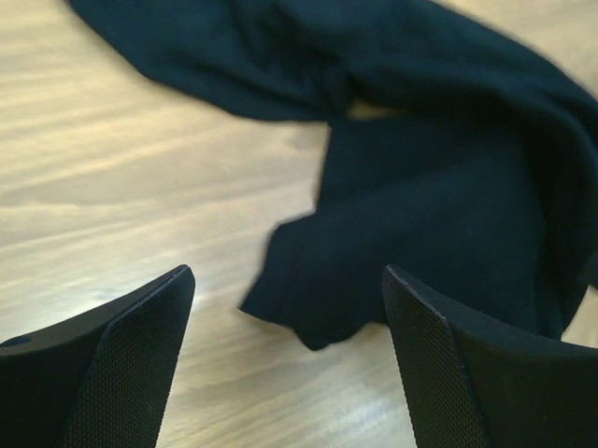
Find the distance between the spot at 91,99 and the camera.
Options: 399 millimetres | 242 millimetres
242 millimetres
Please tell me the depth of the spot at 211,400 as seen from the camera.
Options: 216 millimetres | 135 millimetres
216 millimetres
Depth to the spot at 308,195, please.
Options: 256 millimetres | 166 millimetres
256 millimetres
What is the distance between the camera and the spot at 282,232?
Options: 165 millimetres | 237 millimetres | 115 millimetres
237 millimetres
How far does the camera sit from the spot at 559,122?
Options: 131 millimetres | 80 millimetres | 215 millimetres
215 millimetres
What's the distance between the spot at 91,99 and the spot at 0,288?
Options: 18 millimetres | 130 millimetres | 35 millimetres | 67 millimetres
130 millimetres
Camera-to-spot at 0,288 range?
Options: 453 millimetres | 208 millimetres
208 millimetres
